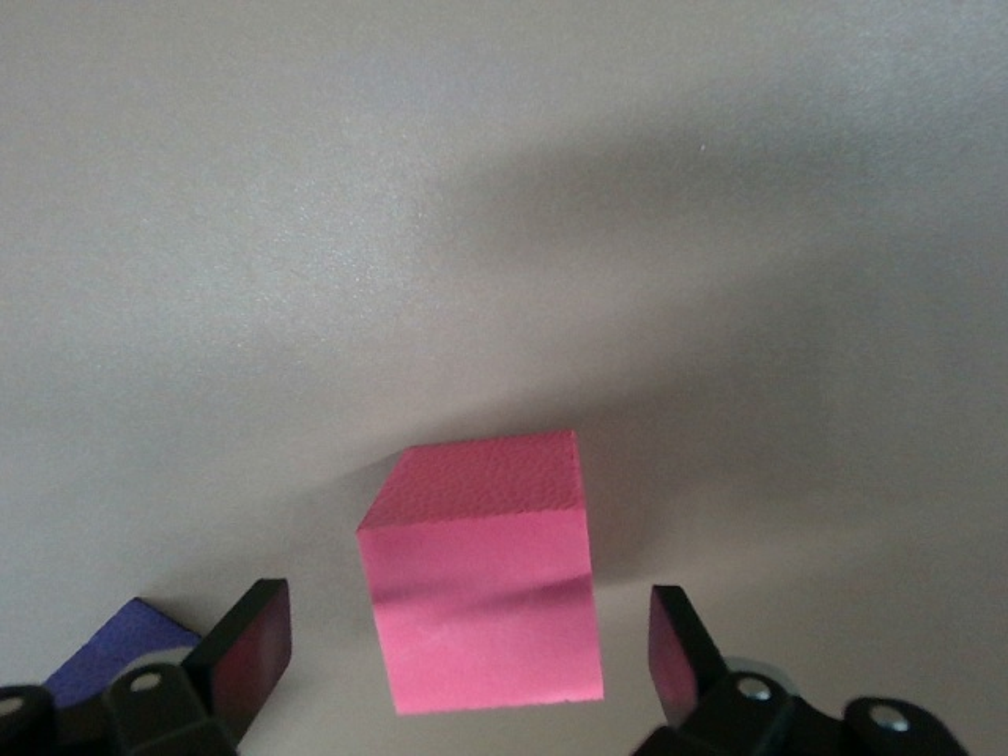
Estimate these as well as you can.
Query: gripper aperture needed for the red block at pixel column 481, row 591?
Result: 60 mm
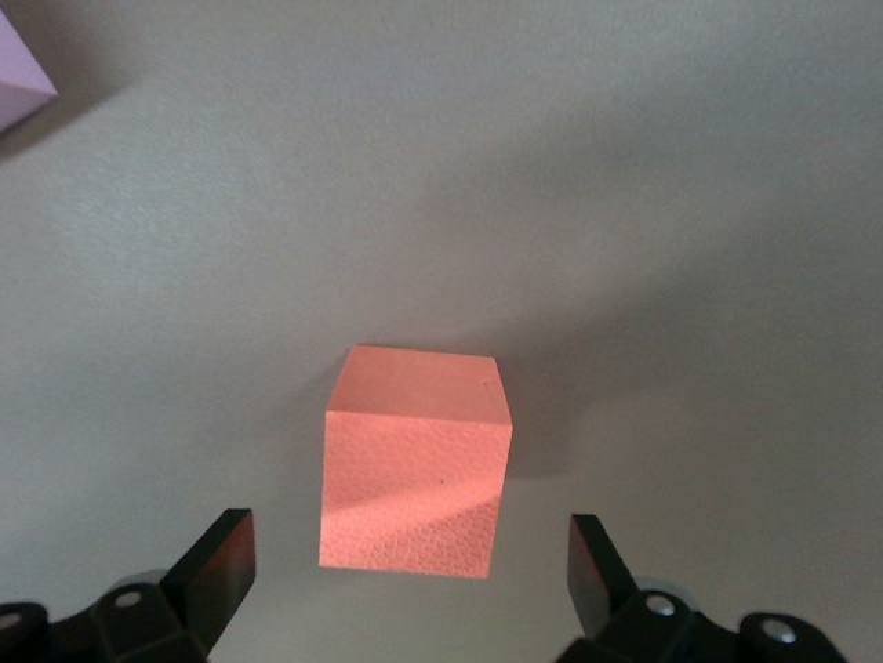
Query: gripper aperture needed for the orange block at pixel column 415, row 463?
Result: 59 mm
